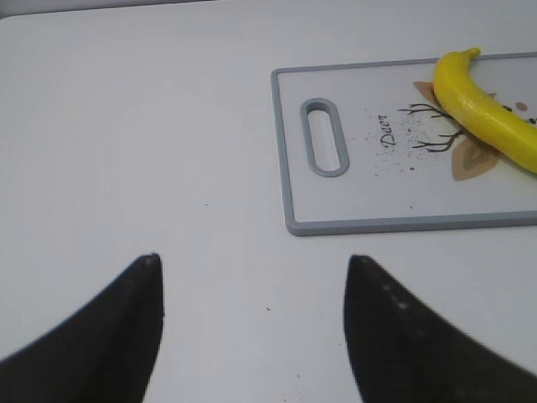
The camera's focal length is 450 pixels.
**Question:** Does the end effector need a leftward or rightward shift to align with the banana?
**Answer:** Right

